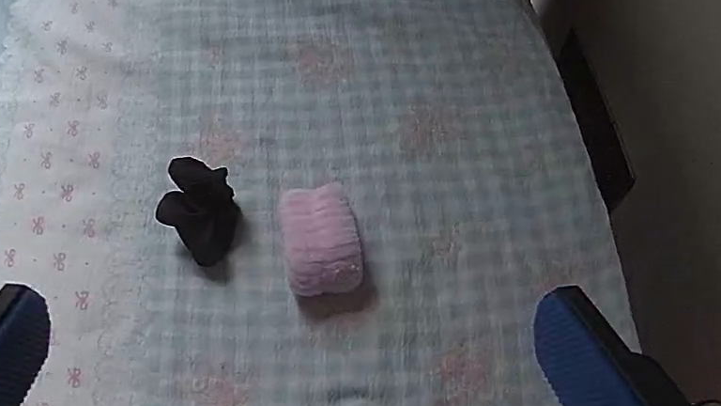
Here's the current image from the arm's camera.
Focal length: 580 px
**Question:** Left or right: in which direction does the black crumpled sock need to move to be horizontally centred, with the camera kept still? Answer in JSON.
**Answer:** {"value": "right"}

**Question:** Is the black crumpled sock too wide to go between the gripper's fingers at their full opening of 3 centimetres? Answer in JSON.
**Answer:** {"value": true}

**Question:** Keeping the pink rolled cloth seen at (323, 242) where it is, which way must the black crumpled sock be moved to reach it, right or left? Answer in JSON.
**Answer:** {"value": "right"}

